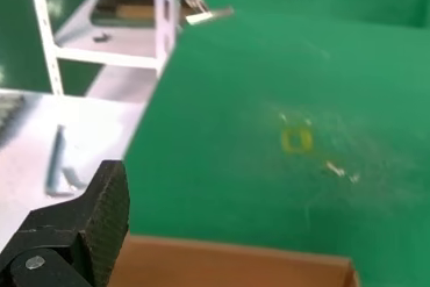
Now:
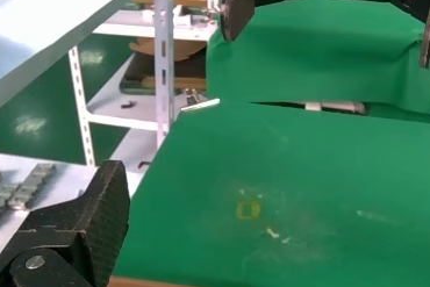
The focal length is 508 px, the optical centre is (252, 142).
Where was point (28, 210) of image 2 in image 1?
out of view
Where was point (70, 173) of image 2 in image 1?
[43, 105]
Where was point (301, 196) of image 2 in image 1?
[362, 122]
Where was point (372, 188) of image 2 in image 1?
out of view
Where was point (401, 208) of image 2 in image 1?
out of view
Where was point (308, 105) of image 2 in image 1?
hidden
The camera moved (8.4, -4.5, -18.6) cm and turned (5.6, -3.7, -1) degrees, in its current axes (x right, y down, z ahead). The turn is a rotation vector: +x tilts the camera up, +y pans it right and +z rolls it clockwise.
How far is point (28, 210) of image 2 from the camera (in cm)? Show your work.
Match in image 1: out of view, so can't triangulate
Estimated depth ≈ 85.2 cm
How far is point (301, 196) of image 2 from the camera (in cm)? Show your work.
Match in image 1: (362, 122)
Lens distortion: small
Corrected for the turn = (362, 122) rotated by (-5.6, 3.7, 1) degrees = (397, 174)
Shift in x = 397 - 301 = 96 px
Pixels from centre = 397 - 252 = 145 px
Depth = (focal length × move right - pixels from centre × move ahead) / shift = (508 × 8.4 - 145 × (-18.6)) / 96 = (4267.2 - (-2697)) / 96 = 6964.2 / 96 = 72.5 cm
